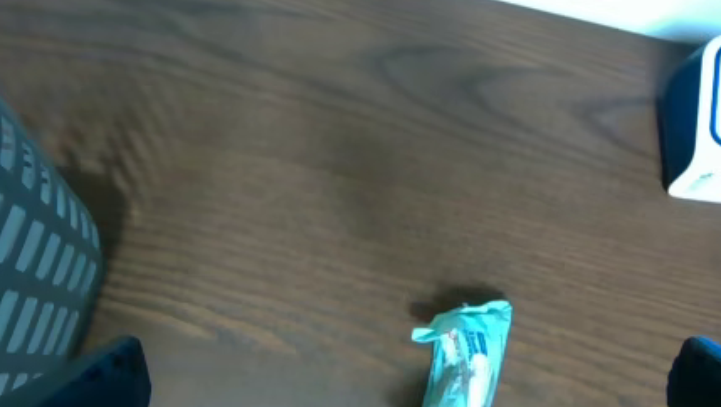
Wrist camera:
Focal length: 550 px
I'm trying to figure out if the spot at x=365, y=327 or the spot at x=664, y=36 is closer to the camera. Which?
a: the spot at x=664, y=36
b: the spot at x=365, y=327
b: the spot at x=365, y=327

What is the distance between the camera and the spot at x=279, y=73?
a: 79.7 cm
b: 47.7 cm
b: 47.7 cm

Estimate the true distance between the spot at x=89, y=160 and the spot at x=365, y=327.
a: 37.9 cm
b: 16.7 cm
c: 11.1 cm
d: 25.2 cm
d: 25.2 cm

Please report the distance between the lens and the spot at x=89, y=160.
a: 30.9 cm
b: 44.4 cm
b: 44.4 cm

